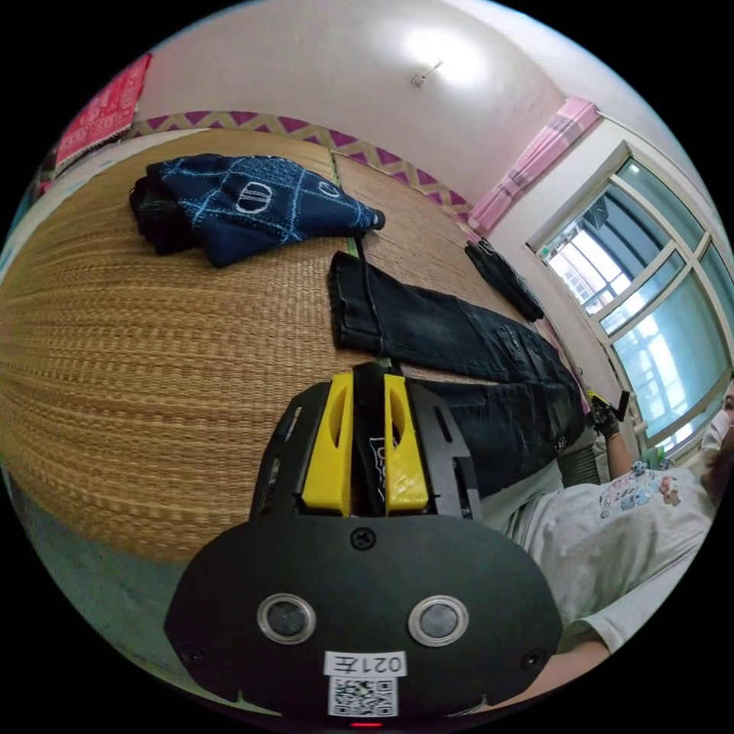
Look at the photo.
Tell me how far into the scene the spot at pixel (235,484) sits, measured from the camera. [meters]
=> Estimated at 0.14 m.
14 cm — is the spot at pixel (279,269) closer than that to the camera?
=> no
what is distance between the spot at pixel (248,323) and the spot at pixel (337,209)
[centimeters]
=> roughly 31 cm
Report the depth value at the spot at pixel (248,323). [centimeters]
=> The camera is 22 cm from the spot at pixel (248,323).
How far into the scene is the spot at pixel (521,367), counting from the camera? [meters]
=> Its depth is about 0.57 m.
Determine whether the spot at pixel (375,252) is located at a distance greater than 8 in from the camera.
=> yes
